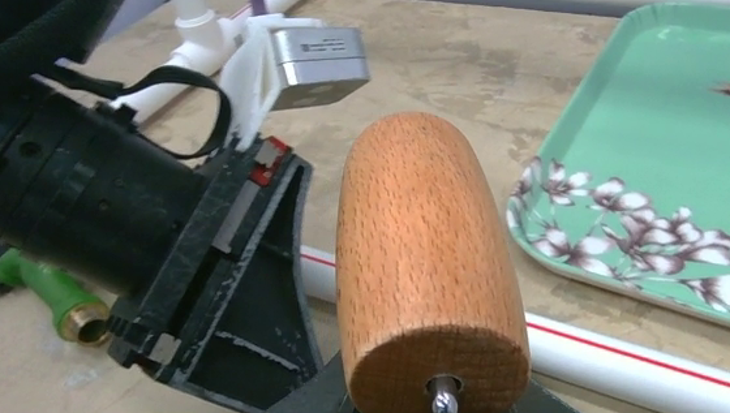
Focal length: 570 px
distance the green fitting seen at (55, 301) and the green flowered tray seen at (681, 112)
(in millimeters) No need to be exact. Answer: 405
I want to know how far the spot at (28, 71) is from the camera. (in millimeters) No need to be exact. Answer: 190
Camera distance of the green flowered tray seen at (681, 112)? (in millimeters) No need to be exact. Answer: 367
